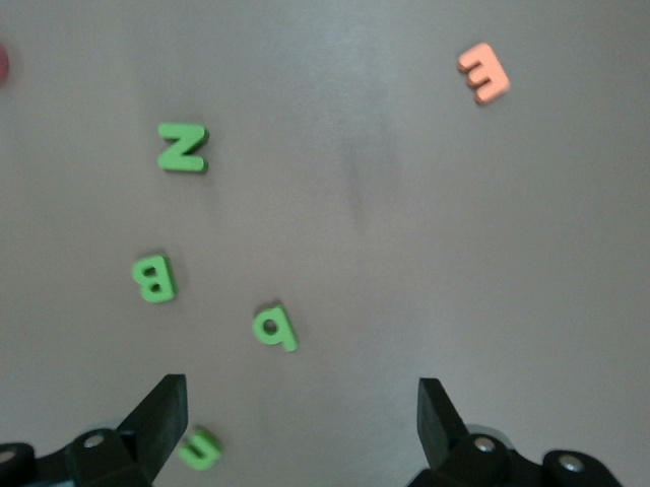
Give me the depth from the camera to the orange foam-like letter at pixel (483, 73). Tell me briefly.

Roughly 245 millimeters from the viewpoint.

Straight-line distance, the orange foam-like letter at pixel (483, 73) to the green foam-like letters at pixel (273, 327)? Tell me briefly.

Approximately 217 millimeters.

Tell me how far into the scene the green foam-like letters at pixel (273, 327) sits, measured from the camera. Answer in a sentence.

It's about 279 millimeters away.

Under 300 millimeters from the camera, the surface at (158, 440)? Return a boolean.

True

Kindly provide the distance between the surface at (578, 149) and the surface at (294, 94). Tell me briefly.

Somewhere around 189 millimeters.

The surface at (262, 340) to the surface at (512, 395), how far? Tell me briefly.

Close to 181 millimeters.

